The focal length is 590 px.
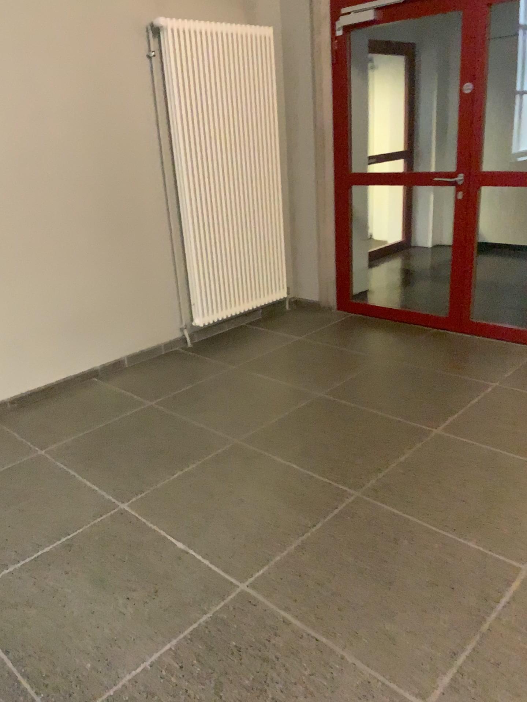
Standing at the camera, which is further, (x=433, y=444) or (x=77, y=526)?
(x=433, y=444)

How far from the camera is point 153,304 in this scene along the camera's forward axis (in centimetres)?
411

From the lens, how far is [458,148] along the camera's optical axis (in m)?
3.70

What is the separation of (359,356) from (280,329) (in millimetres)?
835

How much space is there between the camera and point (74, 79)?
11.0 feet

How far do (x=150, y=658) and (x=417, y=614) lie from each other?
2.70 ft

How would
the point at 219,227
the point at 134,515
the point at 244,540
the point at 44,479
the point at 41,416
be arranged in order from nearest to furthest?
the point at 244,540
the point at 134,515
the point at 44,479
the point at 41,416
the point at 219,227

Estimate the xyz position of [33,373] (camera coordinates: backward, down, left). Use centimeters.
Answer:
(-355, 18, 139)

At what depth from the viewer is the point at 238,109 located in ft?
13.7

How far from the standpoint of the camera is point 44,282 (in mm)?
3471

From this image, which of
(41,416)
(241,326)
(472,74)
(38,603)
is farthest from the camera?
(241,326)

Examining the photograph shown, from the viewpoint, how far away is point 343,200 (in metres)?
4.65

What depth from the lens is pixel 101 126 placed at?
11.6 ft

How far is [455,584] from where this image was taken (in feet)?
6.35

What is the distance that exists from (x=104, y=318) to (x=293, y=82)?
229cm

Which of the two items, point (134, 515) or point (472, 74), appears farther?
point (472, 74)

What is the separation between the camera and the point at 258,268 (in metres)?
4.63

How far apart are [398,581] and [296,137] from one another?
3.53m

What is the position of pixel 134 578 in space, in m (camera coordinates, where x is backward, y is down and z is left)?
(-2.05, 0.83, 0.45)

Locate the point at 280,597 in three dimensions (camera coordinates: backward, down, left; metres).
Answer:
(-1.93, 0.84, -0.06)

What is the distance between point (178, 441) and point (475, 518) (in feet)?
4.75

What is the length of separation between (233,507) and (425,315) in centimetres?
255

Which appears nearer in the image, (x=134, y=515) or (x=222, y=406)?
(x=134, y=515)
